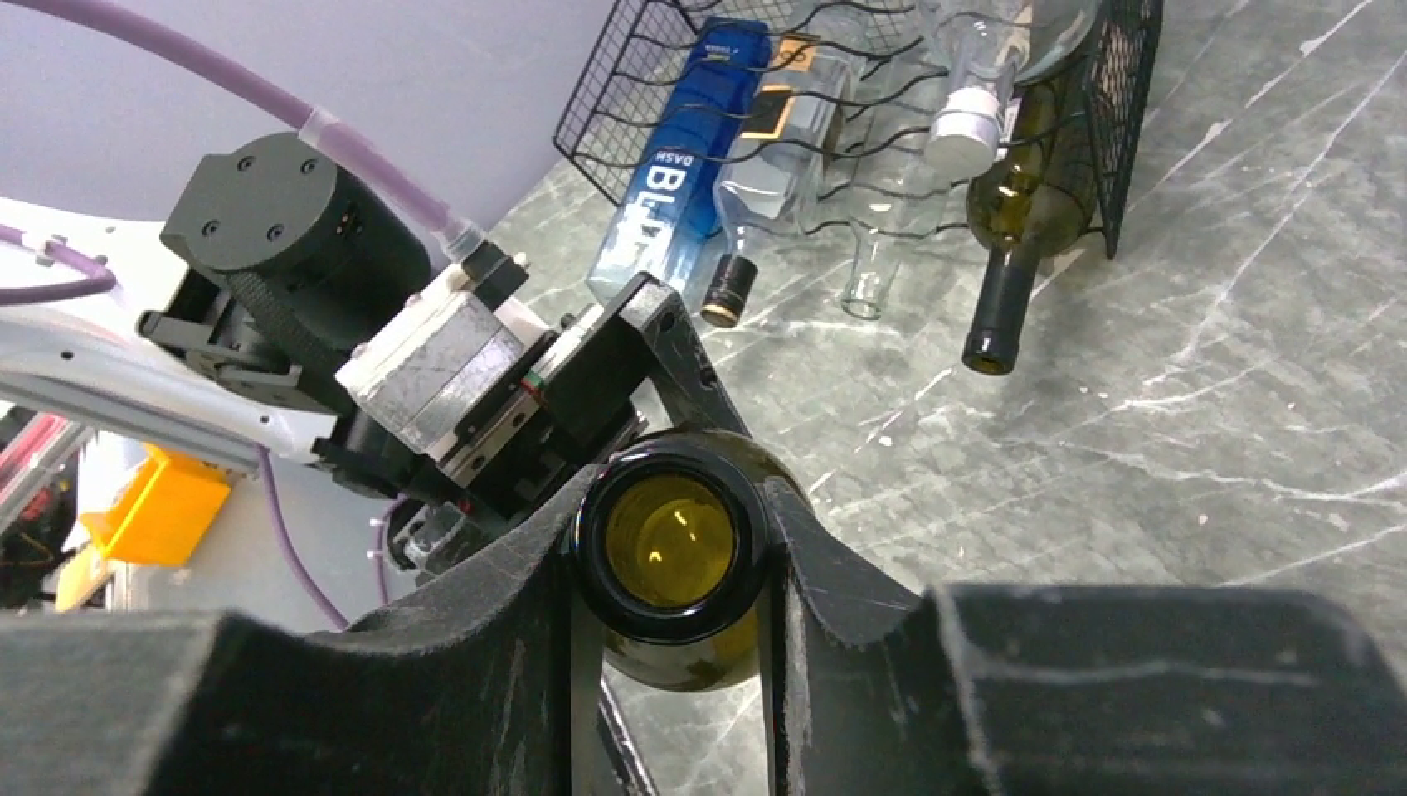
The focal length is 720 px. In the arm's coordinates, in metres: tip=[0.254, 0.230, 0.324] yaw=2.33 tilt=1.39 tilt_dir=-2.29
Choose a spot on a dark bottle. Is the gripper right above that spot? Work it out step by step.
Dark bottle: at (671, 521)
Spot straight below the gripper: (975, 669)
Offset right in the image ≈ 0.012 m (measured parallel to the ground, though from here the point appears left of the landing spot)
Offset up in the image ≈ -0.017 m (measured parallel to the ground, though from here the point appears above the landing spot)
Image right, in the arm's axes = (cos(yaw), sin(yaw)) = (cos(2.33), sin(2.33)) = (-0.688, 0.725)
Image up, in the arm's axes = (-sin(yaw), cos(yaw)) = (-0.725, -0.688)
Move = offset right · image right + offset up · image up = 0.012 · (-0.688, 0.725) + (-0.017) · (-0.725, -0.688) = (0.004, 0.020) m
Goal = tip + move = (0.254, 0.230) + (0.004, 0.020) = (0.258, 0.250) m
Length of the move = √(0.004² + 0.020²) = 0.02040 m
Lined up (within 0.02 m)? 0.02040 ≥ 0.02, so no
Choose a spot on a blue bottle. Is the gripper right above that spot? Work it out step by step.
Blue bottle: at (666, 216)
Spot straight below the gripper: (975, 669)
Offset right in the image ≈ -0.165 m
Offset up in the image ≈ 0.333 m
Image right, in the arm's axes = (cos(yaw), sin(yaw)) = (cos(2.33), sin(2.33)) = (-0.688, 0.725)
Image up, in the arm's axes = (-sin(yaw), cos(yaw)) = (-0.725, -0.688)
Move = offset right · image right + offset up · image up = -0.165 · (-0.688, 0.725) + 0.333 · (-0.725, -0.688) = (-0.128, -0.349) m
Goal = tip + move = (0.254, 0.230) + (-0.128, -0.349) = (0.126, -0.119) m
Length of the move = √((-0.128)² + (-0.349)²) = 0.372 m
Lined up (within 0.02 m)? 0.372 ≥ 0.02, so no
